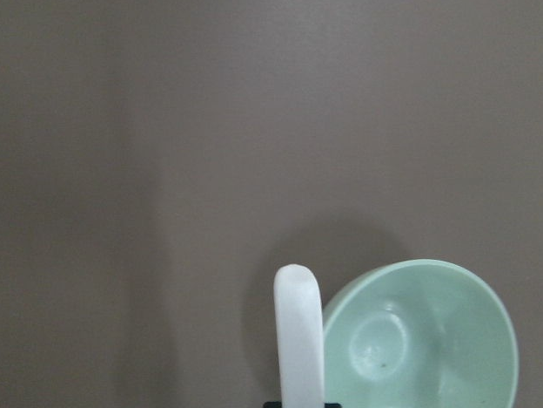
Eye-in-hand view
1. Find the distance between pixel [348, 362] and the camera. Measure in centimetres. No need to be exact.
The distance from the camera to pixel [348, 362] is 27 cm.
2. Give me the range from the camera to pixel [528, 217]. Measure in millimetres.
In this image, the depth of pixel [528, 217] is roughly 309 mm.
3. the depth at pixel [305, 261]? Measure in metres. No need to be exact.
Looking through the camera, pixel [305, 261] is about 0.27 m away.
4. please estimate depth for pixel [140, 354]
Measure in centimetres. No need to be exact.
Measured from the camera, pixel [140, 354] is 25 cm away.
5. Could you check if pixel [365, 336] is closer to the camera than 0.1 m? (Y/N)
N
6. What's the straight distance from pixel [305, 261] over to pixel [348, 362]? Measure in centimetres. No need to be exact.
The Euclidean distance from pixel [305, 261] to pixel [348, 362] measures 7 cm.
